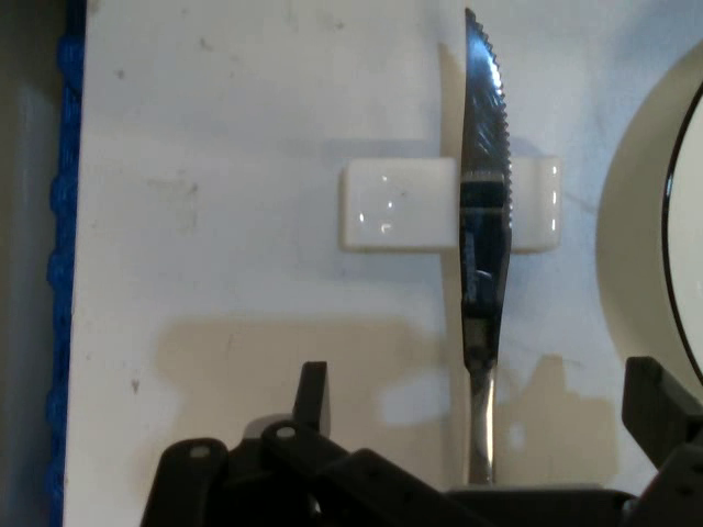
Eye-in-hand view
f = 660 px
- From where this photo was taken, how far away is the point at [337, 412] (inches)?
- approximately 9.7 in
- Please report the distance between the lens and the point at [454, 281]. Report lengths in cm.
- approximately 24.1 cm
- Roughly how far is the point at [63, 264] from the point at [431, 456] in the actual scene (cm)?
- approximately 33.2 cm
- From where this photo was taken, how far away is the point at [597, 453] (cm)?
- approximately 23.8 cm
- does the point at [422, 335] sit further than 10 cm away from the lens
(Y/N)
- Y
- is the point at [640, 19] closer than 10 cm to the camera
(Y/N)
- N
